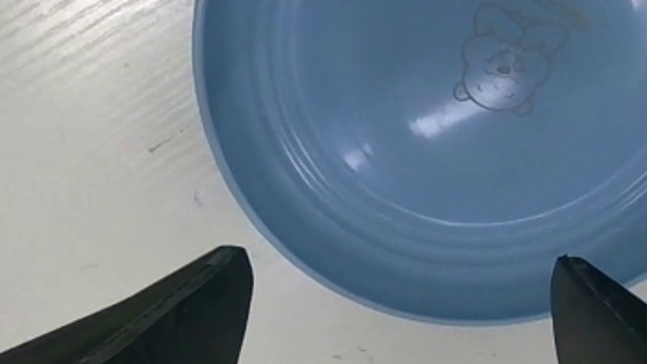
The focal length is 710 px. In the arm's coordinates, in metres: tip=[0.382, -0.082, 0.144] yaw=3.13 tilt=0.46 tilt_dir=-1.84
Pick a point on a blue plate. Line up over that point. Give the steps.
Blue plate: at (510, 19)
Where the gripper would land: (368, 96)
Gap right in the image ≈ 0.051 m
Gap up in the image ≈ 0.026 m
Image right, in the arm's axes = (cos(yaw), sin(yaw)) = (cos(3.13), sin(3.13)) = (-1.000, 0.012)
Image up, in the arm's axes = (-sin(yaw), cos(yaw)) = (-0.012, -1.000)
Move = gap right * image right + gap up * image up = 0.051 * (-1.000, 0.012) + 0.026 * (-0.012, -1.000) = (-0.051, -0.025) m
Target = tip + move = (0.382, -0.082) + (-0.051, -0.025) = (0.331, -0.107) m
Distance to move = sqrt((-0.051)^2 + (-0.025)^2) = 0.057 m
Lined up to begin with (within 0.02 m)? 0.057 >= 0.02, so no
